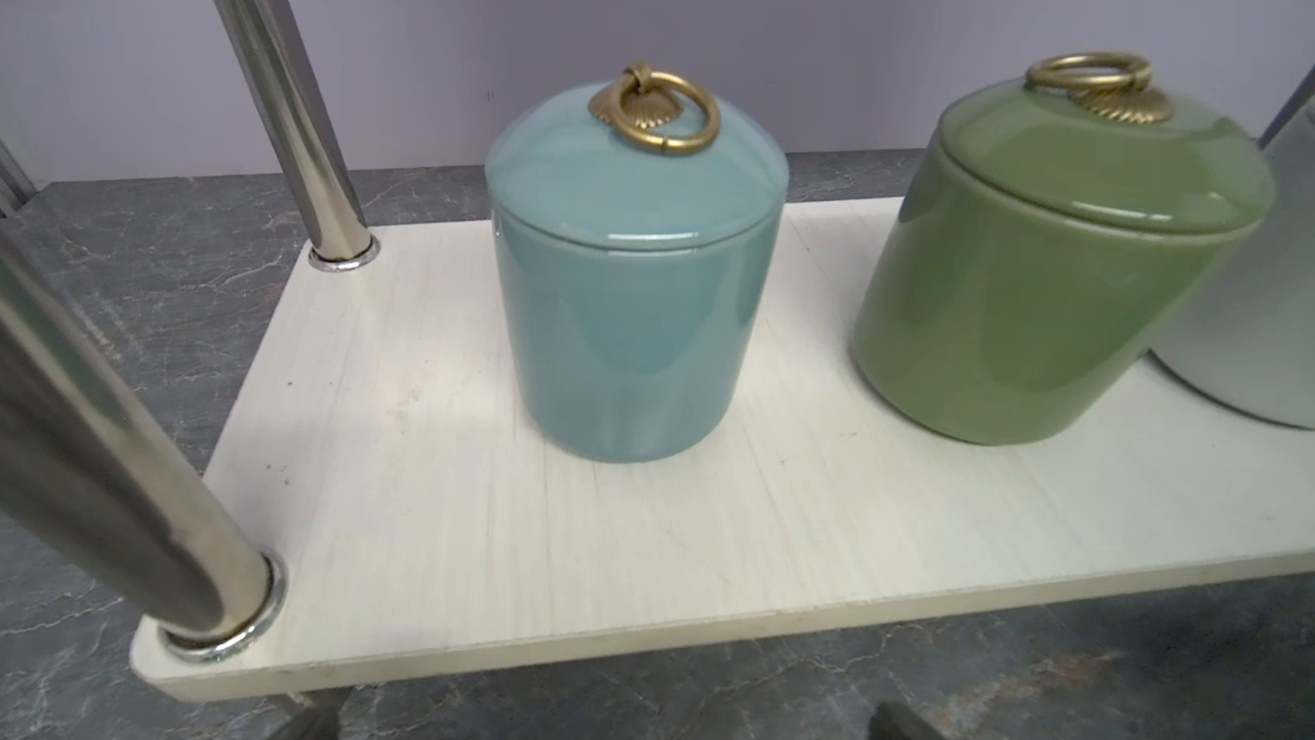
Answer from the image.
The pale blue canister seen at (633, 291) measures 7 centimeters across.
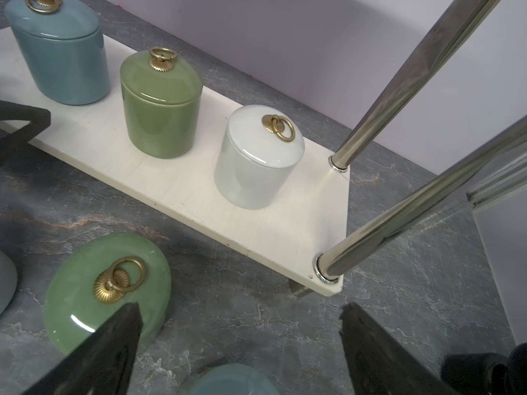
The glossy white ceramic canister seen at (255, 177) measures 7 centimeters across.
